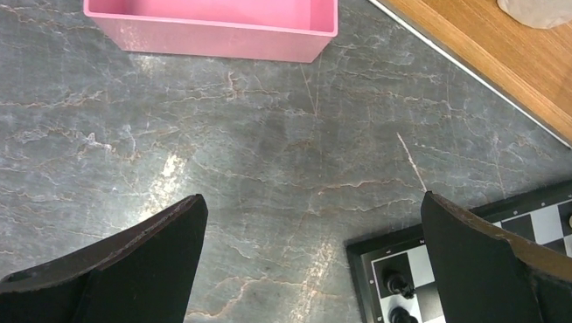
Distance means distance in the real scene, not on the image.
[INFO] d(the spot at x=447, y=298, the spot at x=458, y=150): 0.25 m.
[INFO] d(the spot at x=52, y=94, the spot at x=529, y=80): 0.40 m.
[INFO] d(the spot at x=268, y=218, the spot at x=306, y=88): 0.11 m.
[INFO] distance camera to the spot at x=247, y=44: 0.27 m.
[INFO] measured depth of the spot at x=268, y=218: 0.31 m.
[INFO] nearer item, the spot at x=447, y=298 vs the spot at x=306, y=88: The spot at x=447, y=298.
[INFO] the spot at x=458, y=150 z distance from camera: 0.34 m.
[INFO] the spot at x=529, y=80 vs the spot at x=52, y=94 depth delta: 0.05 m.
